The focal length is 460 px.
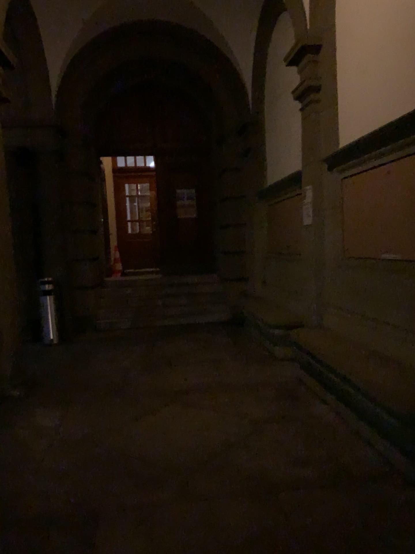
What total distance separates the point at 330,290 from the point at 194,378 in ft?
5.57

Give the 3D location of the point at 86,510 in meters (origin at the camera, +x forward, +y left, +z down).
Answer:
(2.57, 0.67, 1.33)

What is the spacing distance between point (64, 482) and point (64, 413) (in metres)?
1.21

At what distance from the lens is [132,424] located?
3.74 metres

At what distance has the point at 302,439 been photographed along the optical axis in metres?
3.31

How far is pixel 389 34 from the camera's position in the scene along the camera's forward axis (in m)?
3.53

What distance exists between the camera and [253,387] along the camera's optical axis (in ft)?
14.6

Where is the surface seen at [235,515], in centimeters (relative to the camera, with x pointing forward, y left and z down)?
(244, -15, 129)

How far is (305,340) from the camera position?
4.23m

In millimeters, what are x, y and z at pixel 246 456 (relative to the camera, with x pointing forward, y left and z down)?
(3096, -267, 1242)

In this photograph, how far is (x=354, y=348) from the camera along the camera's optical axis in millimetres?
3865

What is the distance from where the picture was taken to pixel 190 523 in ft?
7.84

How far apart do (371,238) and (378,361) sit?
114 cm

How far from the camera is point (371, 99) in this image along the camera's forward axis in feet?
12.7

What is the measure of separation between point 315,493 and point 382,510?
0.36 metres

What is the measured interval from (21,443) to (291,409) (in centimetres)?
215

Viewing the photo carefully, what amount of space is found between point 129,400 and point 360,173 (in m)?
2.94

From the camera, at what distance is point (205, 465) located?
3.00m
